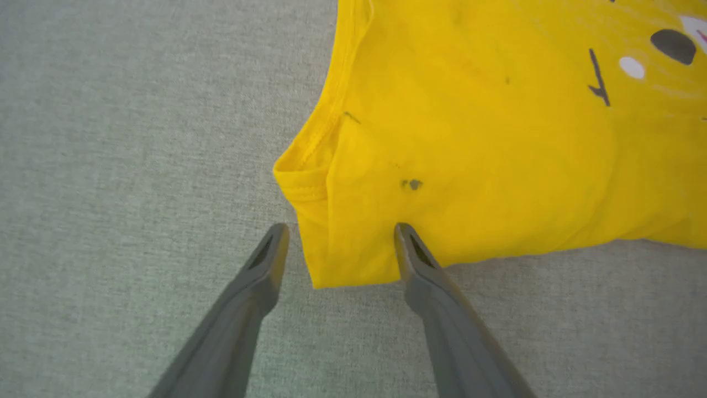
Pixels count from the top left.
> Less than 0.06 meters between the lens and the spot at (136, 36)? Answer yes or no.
No.
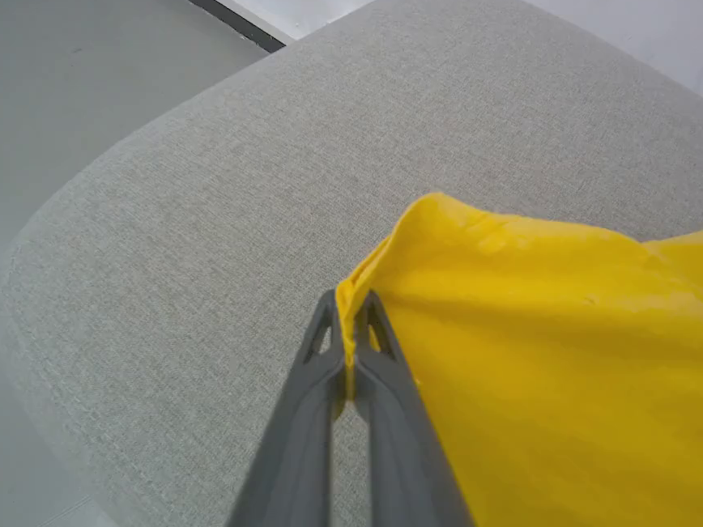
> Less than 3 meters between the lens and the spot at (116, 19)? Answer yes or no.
Yes.
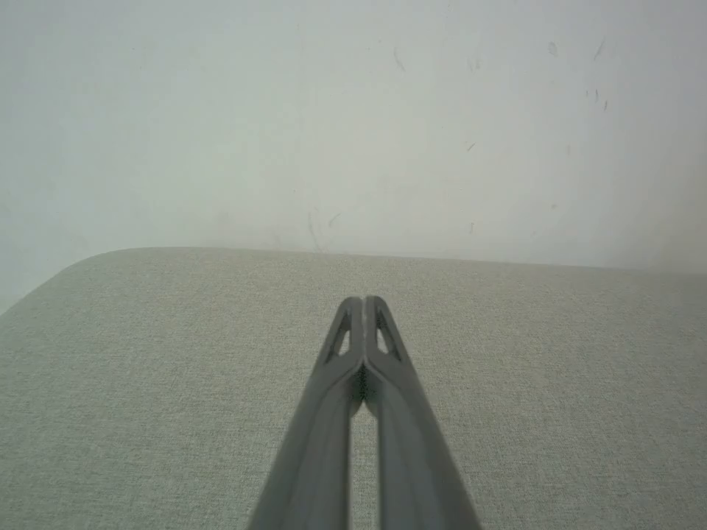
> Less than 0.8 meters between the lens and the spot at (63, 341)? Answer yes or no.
Yes.
